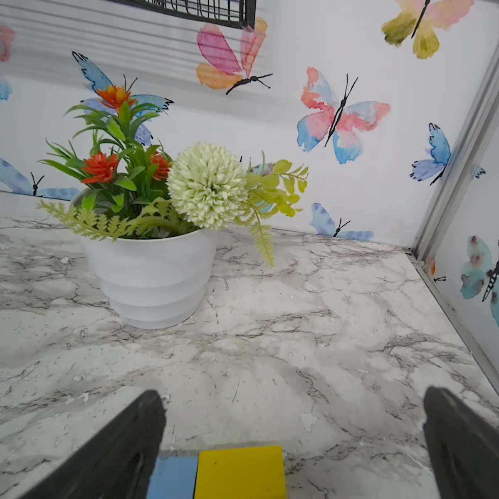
| fingertip distance (the light blue block @ <173, 479>) | 14.9 cm |
| gap fingertips the yellow block @ <237, 473> | 14.0 cm |
